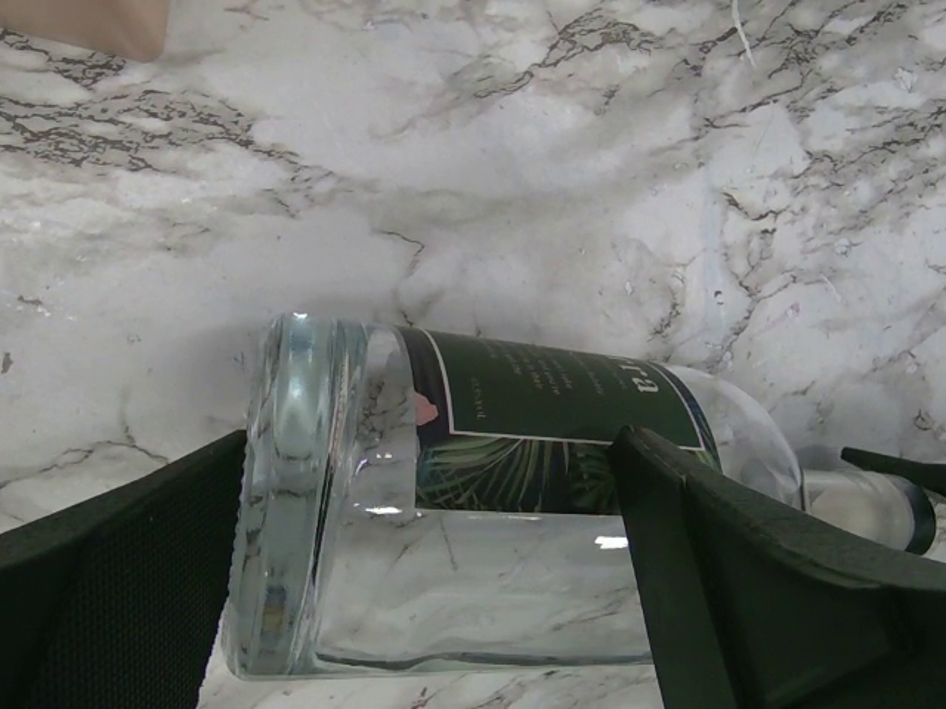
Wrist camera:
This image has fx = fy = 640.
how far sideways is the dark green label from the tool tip 2.1 centimetres to the right.
